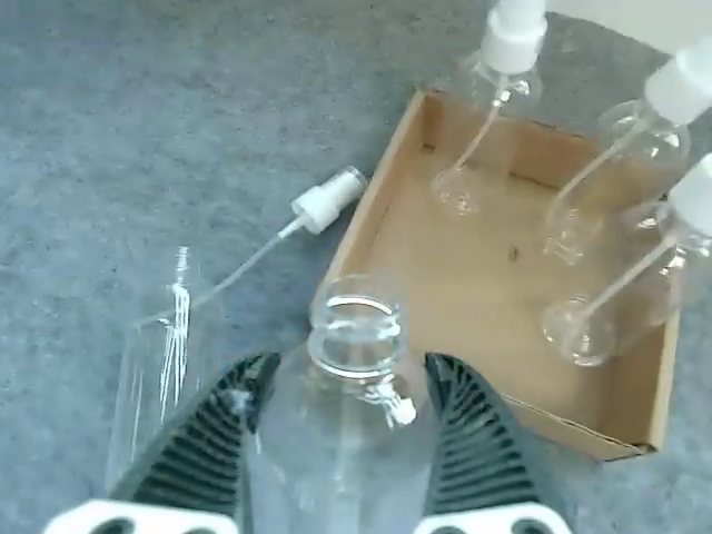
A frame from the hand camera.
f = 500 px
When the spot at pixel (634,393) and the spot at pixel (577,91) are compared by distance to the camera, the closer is the spot at pixel (634,393).
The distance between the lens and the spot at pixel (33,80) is 0.334 meters.
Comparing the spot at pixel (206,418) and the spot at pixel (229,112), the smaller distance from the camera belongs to the spot at pixel (206,418).
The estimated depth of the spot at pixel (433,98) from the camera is 0.289 meters.
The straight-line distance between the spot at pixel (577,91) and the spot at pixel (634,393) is 0.220 meters.
